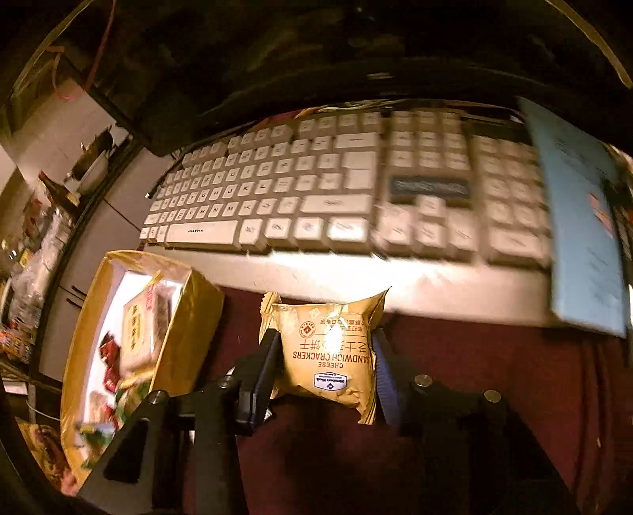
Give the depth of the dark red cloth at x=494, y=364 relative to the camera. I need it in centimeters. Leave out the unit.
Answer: 10.3
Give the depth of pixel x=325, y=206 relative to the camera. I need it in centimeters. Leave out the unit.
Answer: 15.6
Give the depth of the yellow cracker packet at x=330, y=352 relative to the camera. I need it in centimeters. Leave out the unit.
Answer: 10.4
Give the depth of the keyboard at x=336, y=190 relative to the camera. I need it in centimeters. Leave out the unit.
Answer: 15.8
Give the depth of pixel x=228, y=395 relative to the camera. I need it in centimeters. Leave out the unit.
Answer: 7.0
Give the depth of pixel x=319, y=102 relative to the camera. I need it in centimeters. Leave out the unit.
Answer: 18.9
